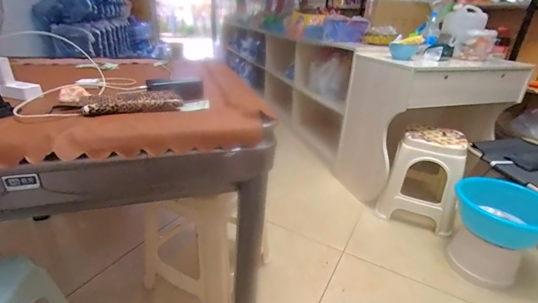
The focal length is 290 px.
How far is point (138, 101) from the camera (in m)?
0.60
